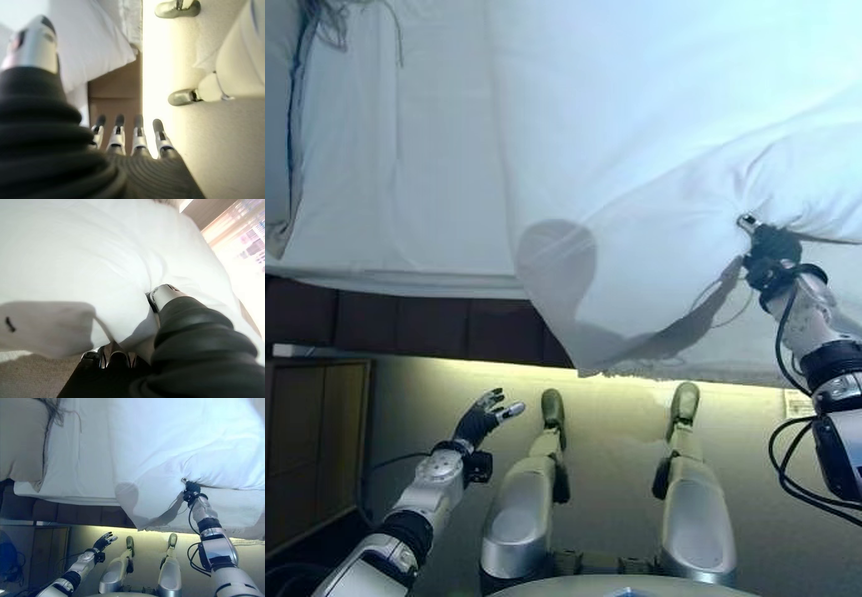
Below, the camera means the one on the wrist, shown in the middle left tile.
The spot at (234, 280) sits 263 cm from the camera.
